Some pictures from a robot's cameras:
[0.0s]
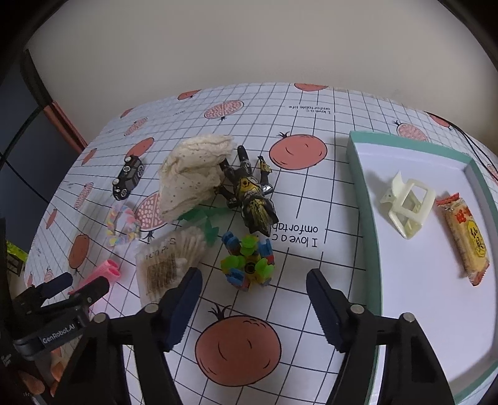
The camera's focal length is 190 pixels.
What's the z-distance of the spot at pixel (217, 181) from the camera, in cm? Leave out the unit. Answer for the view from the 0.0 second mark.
17.6
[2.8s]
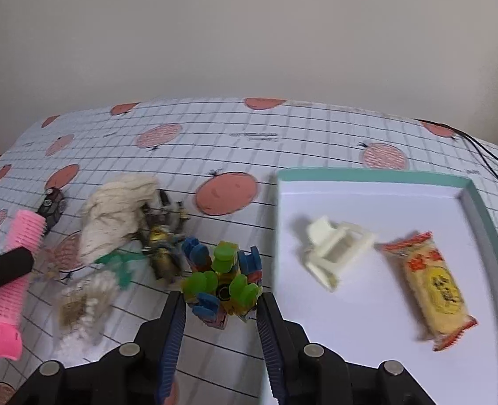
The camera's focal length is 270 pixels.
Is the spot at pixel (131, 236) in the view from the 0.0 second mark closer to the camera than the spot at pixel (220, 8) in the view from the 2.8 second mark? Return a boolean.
True
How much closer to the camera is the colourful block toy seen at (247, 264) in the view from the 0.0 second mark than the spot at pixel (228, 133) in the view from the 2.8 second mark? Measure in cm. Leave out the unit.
24.9
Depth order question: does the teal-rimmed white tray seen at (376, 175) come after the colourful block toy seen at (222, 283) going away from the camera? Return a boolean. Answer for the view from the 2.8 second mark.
True
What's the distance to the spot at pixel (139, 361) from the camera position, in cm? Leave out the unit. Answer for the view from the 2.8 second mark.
6.7
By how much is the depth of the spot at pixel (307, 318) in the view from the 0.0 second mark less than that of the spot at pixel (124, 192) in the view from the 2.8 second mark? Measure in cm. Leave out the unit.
11.1
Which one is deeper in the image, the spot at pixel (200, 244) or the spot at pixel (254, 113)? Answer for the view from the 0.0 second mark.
spot at pixel (254, 113)
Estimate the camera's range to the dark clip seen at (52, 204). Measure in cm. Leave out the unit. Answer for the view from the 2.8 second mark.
28.8
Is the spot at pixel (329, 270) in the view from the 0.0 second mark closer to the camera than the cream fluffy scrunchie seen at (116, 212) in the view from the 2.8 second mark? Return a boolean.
True
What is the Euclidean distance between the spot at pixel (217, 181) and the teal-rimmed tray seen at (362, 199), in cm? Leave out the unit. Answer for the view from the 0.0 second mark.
13.4
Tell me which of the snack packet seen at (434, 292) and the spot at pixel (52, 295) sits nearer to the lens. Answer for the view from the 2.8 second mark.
snack packet seen at (434, 292)
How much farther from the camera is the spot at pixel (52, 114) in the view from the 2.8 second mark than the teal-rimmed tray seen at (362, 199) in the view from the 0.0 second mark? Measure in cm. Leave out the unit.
52.3
